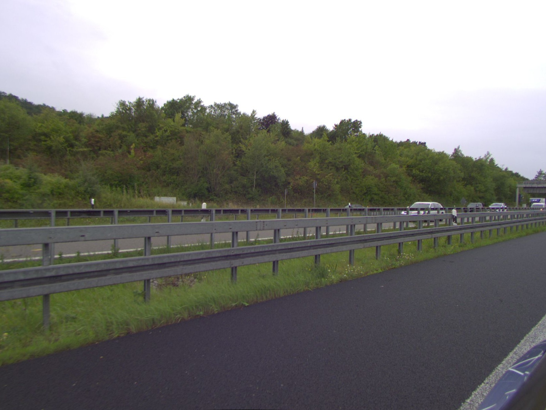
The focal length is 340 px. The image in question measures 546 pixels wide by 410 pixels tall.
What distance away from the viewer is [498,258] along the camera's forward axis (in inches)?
382

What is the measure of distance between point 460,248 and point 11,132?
50.3 metres

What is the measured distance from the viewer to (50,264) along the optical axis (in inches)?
257

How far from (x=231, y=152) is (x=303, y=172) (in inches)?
456

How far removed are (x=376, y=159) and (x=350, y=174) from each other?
960cm

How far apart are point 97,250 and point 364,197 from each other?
170 feet

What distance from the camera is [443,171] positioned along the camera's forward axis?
7135 centimetres

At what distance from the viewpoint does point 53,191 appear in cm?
1783

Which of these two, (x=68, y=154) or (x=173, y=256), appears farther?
(x=68, y=154)

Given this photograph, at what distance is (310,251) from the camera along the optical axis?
22.4 feet

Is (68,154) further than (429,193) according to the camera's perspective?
No

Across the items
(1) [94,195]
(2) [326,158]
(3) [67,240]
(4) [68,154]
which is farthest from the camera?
(2) [326,158]

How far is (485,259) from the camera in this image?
9502 mm

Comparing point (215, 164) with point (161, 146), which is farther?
point (161, 146)

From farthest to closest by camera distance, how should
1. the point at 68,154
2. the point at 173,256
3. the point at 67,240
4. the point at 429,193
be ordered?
the point at 429,193
the point at 68,154
the point at 173,256
the point at 67,240

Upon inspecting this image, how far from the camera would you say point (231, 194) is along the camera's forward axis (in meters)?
45.6

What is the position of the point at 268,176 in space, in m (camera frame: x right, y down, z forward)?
(-0.75, -4.01, 50.16)

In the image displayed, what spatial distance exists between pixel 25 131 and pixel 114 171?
1644cm

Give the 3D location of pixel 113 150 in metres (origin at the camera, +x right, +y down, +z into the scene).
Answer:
(-22.96, -7.48, 47.08)

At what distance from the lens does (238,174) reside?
47968 mm

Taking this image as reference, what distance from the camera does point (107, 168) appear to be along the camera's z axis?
134 feet

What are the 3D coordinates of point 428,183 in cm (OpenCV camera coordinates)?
(3168, -427, 7215)

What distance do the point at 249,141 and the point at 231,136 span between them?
3727 mm
